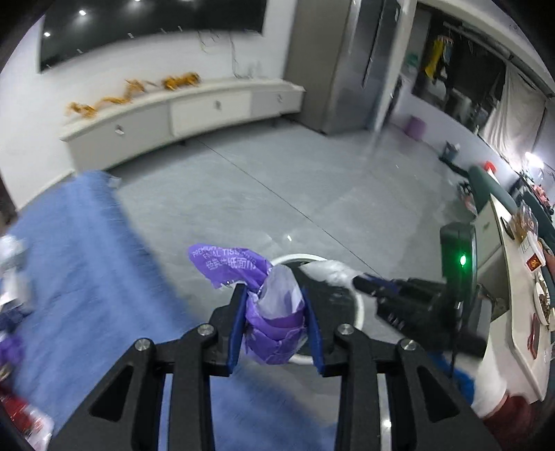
Q: The spot at [283, 118] closer than 400 centimetres to the lens?
A: yes
Q: What's the camera depth reading for the spot at [357, 242]? Measure in cm.
A: It's 91.6 centimetres away.
Q: what depth is the spot at [253, 151] at
Measure in cm.
A: The spot at [253, 151] sits about 132.7 centimetres away.
Q: How far away from the viewer does the spot at [301, 244] sit? Measure in cm.
A: 86.1 centimetres from the camera.
